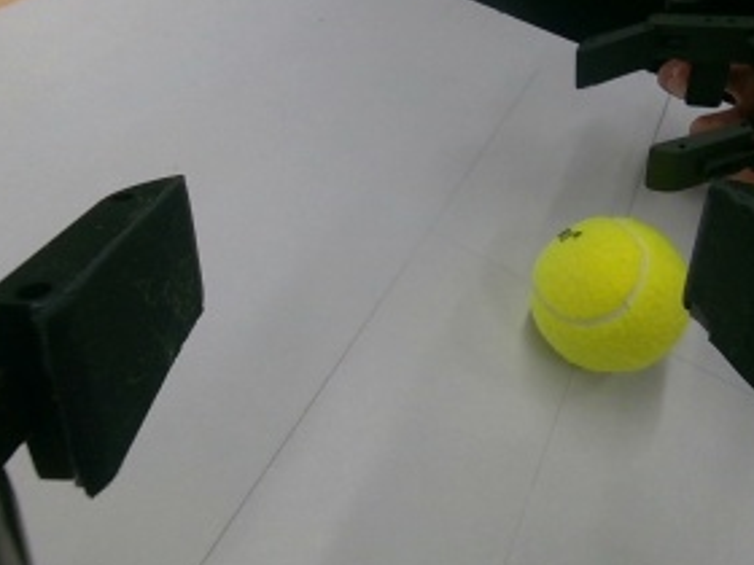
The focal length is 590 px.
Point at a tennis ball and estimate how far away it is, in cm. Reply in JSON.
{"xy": [609, 270], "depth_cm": 22.8}
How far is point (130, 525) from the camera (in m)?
0.194
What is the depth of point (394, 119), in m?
0.360
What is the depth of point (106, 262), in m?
0.071
